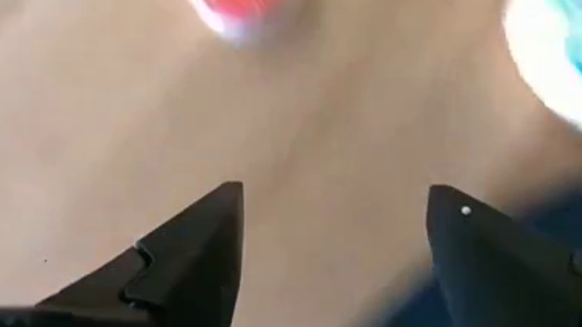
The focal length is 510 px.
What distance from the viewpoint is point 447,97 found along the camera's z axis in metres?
0.201

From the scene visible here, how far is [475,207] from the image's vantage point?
0.094 m

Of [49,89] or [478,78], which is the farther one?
[49,89]

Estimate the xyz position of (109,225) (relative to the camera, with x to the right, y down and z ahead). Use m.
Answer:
(-0.078, 0.026, 0.221)

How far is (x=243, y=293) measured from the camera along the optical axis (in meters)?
0.205

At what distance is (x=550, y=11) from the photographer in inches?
6.70

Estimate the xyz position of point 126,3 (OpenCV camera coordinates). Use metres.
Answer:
(-0.078, -0.076, 0.236)

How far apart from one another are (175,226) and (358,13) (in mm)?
158

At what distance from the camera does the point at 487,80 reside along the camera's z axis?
198mm

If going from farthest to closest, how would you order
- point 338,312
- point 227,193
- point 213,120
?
point 213,120
point 338,312
point 227,193

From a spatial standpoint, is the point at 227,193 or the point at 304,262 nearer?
the point at 227,193

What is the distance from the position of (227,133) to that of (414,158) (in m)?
0.079

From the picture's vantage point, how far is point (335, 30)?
0.214 m

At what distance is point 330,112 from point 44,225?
136 millimetres

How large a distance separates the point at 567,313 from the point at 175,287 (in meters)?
0.048

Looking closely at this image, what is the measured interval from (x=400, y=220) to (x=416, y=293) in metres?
0.027

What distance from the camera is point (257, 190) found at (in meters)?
0.210

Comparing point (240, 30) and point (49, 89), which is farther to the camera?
point (49, 89)

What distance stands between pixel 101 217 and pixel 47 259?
0.099 feet

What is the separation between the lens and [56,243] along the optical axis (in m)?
0.224

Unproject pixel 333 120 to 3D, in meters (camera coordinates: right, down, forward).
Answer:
(0.018, -0.018, 0.208)

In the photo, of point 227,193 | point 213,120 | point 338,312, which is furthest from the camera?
point 213,120

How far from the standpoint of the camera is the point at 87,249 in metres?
0.221
